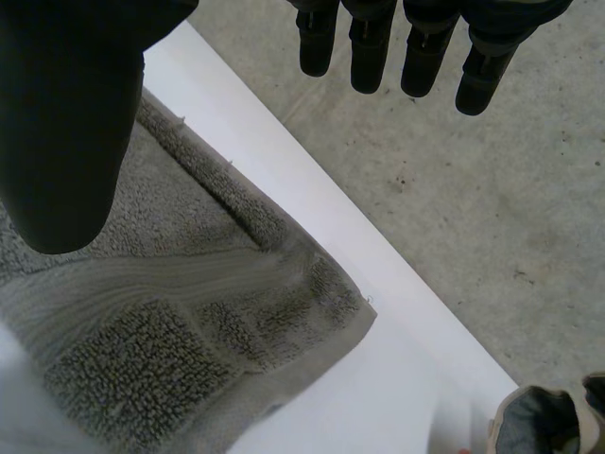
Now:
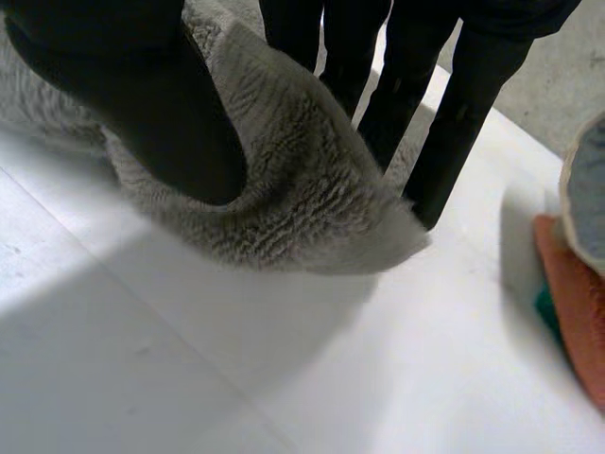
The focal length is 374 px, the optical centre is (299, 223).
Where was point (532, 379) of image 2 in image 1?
out of view
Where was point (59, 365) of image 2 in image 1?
out of view
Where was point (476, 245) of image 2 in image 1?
out of view
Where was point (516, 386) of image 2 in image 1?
out of view
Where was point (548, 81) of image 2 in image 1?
[479, 279]
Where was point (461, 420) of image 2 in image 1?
out of view
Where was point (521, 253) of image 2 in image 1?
out of view
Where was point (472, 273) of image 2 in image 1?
out of view
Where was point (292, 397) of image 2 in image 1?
out of view
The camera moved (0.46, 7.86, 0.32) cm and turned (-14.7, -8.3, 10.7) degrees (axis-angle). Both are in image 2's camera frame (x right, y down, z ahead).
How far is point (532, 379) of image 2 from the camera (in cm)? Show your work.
Match in image 1: out of view, so can't triangulate
Estimated depth ~ 17.1 cm
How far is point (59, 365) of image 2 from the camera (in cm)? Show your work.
Match in image 1: out of view, so can't triangulate
Estimated depth ~ 9.5 cm
